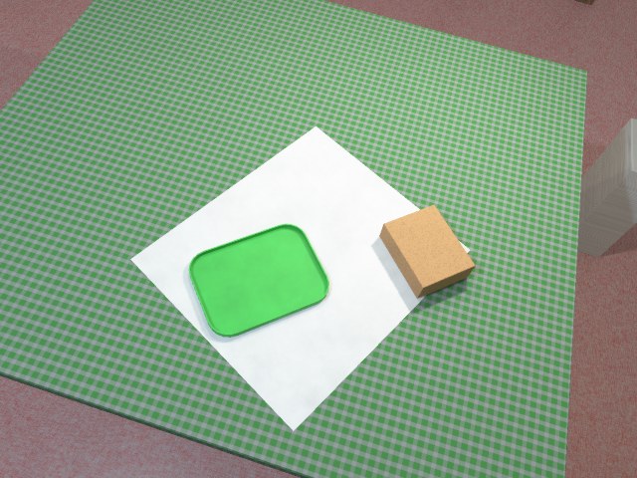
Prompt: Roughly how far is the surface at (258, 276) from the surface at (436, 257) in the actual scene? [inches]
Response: 11

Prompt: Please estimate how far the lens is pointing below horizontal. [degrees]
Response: 59

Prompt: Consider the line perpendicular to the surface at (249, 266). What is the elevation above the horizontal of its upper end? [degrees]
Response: 90

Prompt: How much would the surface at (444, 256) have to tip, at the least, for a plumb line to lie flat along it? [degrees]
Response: 90

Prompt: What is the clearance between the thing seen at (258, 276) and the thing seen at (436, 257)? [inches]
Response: 5

